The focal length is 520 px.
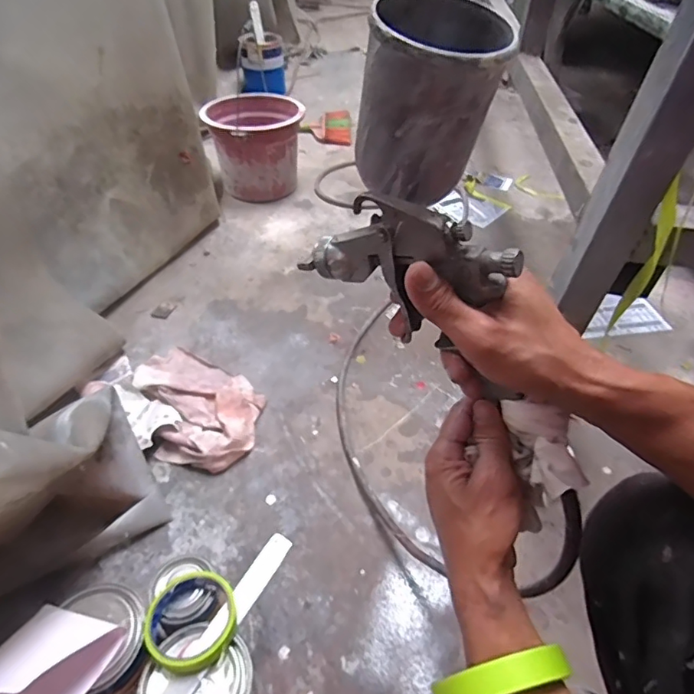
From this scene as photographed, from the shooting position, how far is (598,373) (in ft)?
0.973

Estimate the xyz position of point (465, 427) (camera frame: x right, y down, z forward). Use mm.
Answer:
(85, 57, 369)

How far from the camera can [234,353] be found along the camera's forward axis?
3.459ft

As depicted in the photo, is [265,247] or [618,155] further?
[265,247]

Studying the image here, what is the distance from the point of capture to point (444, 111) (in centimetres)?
27.7

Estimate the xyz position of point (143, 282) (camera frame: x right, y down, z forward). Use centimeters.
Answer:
(-49.6, -15.8, 125.6)

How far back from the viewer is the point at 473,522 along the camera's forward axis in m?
0.335

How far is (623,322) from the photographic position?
43.92 inches

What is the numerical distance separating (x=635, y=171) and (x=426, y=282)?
1.155 ft

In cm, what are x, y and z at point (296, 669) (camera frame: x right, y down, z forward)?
(-6.2, 39.8, 63.7)

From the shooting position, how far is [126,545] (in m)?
0.756

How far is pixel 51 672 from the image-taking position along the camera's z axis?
478 mm

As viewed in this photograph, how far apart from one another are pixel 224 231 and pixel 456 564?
124.7 cm

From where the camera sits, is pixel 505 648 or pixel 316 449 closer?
pixel 505 648

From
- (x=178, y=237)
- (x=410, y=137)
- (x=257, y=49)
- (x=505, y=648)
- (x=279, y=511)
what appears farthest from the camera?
(x=257, y=49)

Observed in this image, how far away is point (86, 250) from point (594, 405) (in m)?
1.019

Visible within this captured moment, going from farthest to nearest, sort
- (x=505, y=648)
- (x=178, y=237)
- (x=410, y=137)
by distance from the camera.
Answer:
(x=178, y=237) → (x=505, y=648) → (x=410, y=137)

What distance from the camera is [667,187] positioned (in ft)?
1.704

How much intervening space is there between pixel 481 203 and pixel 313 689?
1.291 meters

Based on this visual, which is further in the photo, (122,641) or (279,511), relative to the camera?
(279,511)

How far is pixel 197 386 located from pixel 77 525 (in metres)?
0.293

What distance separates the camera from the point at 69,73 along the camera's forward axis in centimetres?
94.1

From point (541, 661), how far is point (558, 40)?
2.379 meters
